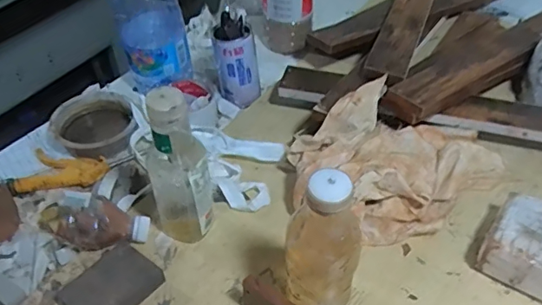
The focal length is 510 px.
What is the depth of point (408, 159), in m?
0.629
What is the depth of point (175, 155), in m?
0.570
